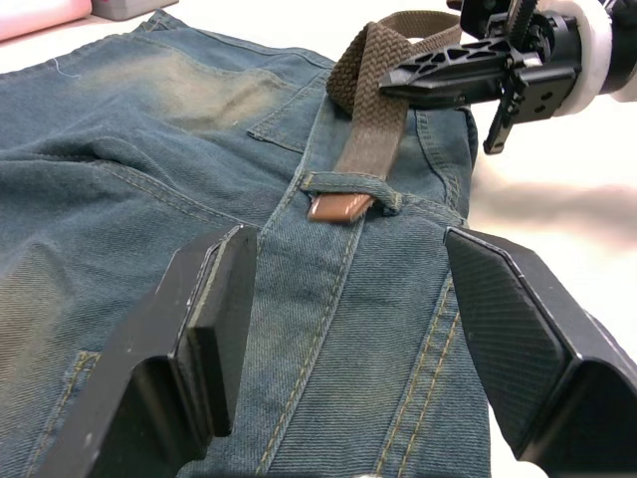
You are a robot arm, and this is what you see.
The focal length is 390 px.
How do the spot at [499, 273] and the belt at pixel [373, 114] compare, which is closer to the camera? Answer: The spot at [499, 273]
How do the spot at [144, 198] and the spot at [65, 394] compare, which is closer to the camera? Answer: The spot at [65, 394]
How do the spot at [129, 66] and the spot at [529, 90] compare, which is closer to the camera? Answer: The spot at [529, 90]
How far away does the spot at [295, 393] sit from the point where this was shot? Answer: About 152 mm
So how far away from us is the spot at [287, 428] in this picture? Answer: About 144 mm
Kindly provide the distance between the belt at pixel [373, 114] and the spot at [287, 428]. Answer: About 185 mm
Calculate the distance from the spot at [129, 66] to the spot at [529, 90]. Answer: About 318 mm
